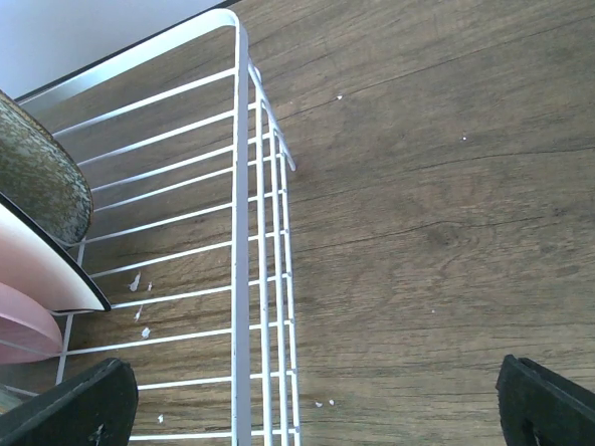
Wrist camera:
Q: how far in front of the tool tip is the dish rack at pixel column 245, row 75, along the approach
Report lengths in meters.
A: 0.139 meters
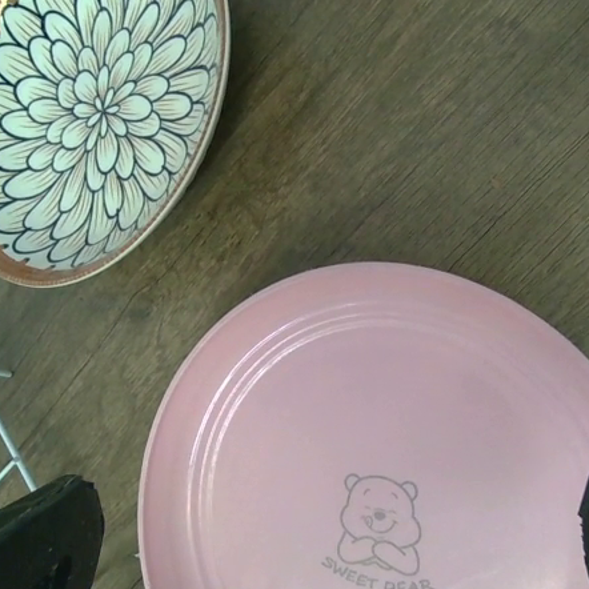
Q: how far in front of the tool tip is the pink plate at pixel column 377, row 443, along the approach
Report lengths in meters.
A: 0.094 meters
